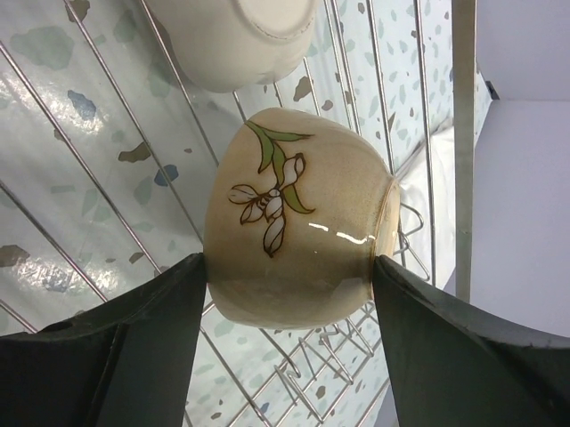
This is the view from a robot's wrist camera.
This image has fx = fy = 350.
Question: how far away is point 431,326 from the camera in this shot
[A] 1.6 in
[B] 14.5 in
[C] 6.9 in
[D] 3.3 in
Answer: D

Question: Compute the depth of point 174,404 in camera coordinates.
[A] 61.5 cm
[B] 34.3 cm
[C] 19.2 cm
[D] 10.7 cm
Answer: D

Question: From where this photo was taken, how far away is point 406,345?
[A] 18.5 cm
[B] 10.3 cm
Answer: B

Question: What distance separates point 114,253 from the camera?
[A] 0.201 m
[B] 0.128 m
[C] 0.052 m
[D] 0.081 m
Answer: A

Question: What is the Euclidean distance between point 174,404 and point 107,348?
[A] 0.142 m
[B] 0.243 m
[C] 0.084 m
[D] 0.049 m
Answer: D

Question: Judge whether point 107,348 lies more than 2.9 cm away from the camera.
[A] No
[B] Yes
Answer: B

